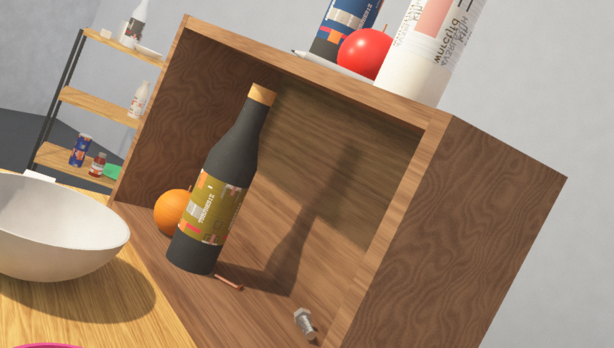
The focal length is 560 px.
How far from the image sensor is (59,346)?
15.15 inches

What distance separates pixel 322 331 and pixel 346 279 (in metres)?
0.069

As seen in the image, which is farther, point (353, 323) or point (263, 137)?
point (263, 137)

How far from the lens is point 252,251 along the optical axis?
2.628 ft

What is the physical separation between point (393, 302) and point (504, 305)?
2.565 m

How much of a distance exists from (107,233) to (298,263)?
24.2cm

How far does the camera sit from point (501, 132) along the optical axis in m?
2.805

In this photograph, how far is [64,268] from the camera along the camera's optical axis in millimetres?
491

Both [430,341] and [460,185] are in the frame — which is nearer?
[460,185]

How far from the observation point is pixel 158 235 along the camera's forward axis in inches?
28.66

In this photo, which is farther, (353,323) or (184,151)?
(184,151)

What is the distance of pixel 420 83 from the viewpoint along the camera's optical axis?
47.4cm

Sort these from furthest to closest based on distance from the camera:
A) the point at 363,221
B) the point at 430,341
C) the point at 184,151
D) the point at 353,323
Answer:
the point at 184,151
the point at 363,221
the point at 430,341
the point at 353,323

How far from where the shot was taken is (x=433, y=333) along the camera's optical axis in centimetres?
46.0

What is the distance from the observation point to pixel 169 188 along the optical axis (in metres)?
0.820

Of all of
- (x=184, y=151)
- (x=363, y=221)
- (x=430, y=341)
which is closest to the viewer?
(x=430, y=341)

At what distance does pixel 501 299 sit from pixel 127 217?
47.9cm

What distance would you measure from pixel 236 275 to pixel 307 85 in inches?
11.22

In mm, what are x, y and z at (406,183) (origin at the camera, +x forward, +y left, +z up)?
(392, -70, -7)

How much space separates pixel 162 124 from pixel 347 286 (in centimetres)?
34.2

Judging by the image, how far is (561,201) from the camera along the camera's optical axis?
2673 mm

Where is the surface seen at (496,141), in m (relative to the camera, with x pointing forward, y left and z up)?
(0.413, -0.140, 0.024)

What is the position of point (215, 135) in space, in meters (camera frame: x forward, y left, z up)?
(0.828, 0.135, 0.057)
